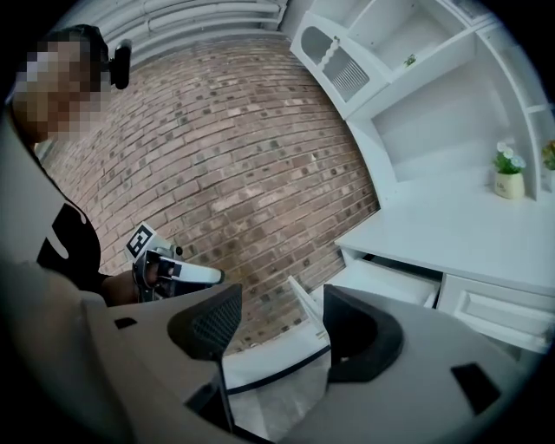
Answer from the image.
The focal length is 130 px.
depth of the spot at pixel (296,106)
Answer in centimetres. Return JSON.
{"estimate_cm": 59.7}

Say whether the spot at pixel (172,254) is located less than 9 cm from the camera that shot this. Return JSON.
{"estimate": false}

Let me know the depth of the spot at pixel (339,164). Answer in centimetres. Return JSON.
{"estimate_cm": 66.8}

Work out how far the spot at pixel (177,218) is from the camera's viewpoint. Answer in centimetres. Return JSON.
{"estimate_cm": 46.2}

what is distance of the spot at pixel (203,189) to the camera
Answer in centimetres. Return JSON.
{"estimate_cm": 49.1}

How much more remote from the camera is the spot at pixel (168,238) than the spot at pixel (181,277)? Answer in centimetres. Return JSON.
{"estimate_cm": 29.2}

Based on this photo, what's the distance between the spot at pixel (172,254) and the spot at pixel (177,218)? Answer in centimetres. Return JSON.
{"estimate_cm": 33.8}

